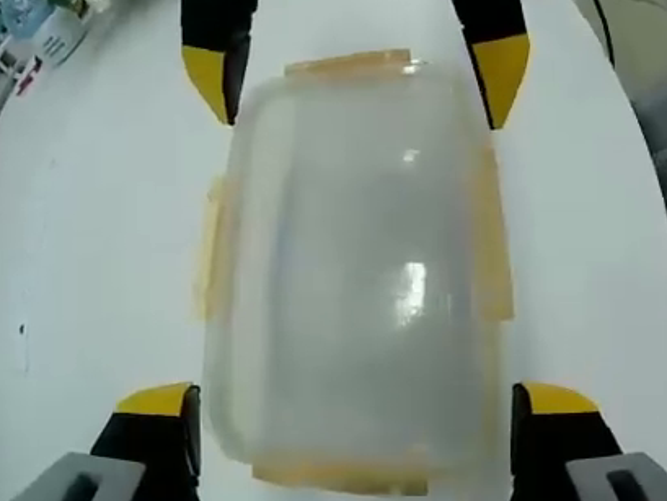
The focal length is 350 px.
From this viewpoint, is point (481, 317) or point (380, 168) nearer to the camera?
point (481, 317)

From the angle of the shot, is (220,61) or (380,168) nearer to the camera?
(220,61)

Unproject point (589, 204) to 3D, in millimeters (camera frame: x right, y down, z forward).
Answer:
(155, -26, 167)

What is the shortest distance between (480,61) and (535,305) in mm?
131

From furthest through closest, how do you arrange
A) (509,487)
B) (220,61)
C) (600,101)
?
(600,101), (509,487), (220,61)

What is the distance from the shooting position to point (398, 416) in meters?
0.167

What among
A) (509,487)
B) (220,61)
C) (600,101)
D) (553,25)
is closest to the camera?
(220,61)

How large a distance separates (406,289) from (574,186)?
0.406 feet

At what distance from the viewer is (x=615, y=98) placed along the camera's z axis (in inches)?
6.96

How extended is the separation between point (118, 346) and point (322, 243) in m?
0.183

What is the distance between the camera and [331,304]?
193mm

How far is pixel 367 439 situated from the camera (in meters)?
0.167

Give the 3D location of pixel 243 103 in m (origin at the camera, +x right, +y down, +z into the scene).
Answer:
(-0.075, -0.116, 0.255)

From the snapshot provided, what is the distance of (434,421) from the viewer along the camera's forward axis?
16.1 cm

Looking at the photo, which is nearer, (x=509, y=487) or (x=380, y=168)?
(x=509, y=487)

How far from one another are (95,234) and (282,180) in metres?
0.195

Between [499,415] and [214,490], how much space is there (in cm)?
18.3

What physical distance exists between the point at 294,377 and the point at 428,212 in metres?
0.122

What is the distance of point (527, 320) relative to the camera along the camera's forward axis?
0.162m

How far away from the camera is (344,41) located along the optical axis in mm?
249

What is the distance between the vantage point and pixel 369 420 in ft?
0.559

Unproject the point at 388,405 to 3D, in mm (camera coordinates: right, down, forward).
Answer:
(28, 83, 170)

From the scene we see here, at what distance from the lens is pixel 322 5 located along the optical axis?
0.273 meters
